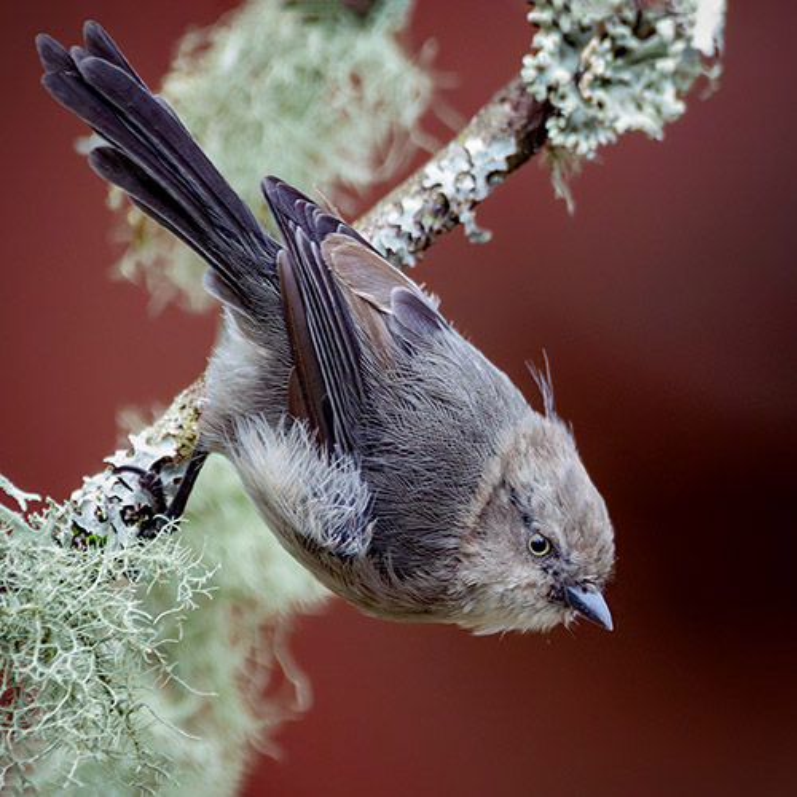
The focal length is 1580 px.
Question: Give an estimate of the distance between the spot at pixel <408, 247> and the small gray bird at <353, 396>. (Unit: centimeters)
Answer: My estimate is 2.3 cm.

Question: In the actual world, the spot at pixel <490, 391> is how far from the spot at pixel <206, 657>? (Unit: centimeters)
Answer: approx 5.1 cm

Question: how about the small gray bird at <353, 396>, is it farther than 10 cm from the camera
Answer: yep

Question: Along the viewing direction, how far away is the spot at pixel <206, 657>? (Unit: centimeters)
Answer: That's 20.7 cm.

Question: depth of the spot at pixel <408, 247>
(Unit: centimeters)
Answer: 20.5 cm, roughly.

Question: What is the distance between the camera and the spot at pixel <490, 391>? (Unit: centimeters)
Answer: The camera is 19.8 cm from the spot at pixel <490, 391>.

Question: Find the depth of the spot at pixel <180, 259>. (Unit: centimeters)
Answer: I'd say 21.7 cm.

